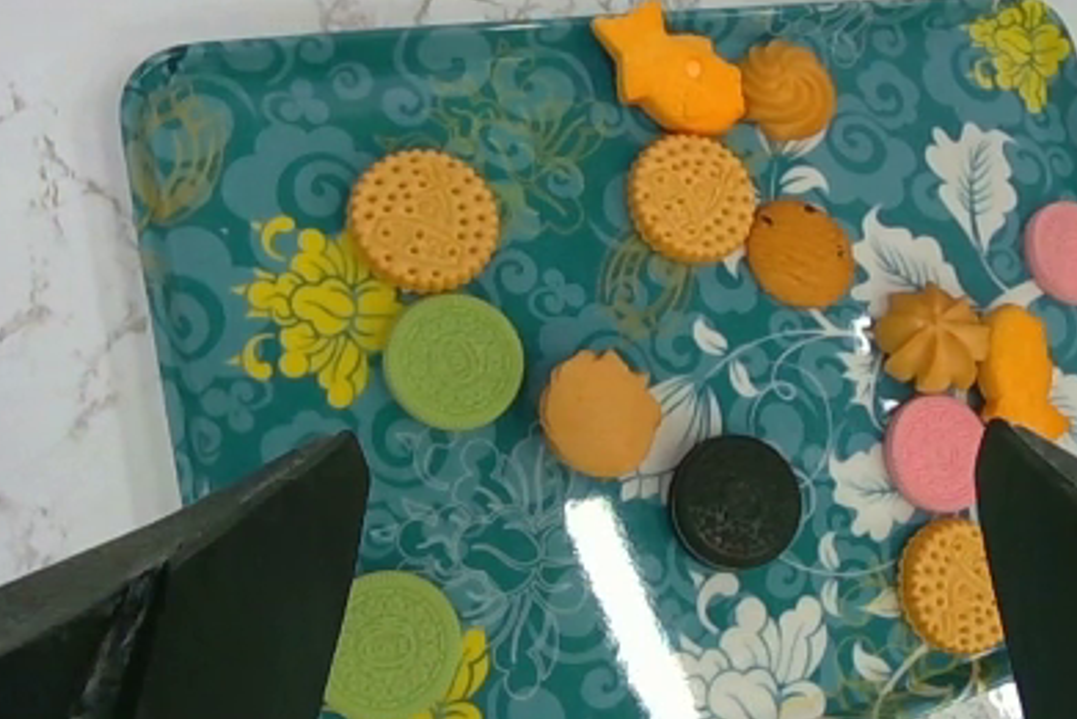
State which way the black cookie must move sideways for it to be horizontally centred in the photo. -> Left.
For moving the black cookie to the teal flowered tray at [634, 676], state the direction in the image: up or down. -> Down.
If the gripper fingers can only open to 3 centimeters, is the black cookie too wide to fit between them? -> Yes.
